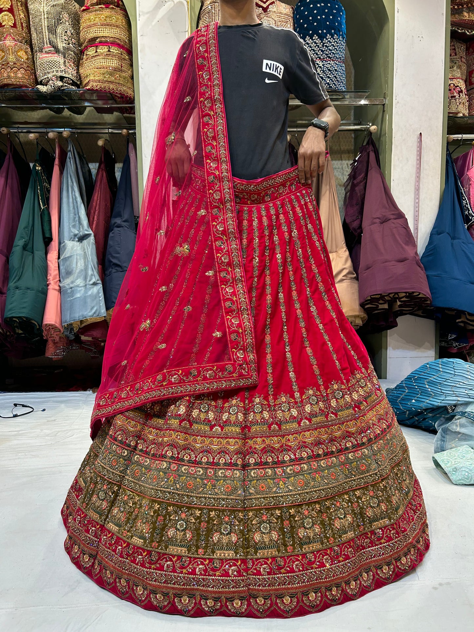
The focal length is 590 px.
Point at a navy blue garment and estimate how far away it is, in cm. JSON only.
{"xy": [120, 238], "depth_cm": 288.7}
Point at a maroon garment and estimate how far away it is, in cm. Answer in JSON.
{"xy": [387, 253], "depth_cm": 282.3}
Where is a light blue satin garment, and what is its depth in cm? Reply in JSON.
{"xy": [77, 250], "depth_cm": 284.3}
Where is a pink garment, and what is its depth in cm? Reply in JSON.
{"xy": [52, 265], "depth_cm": 285.0}
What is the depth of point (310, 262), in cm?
174.4
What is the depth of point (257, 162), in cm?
173.3
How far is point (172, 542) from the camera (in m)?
1.50
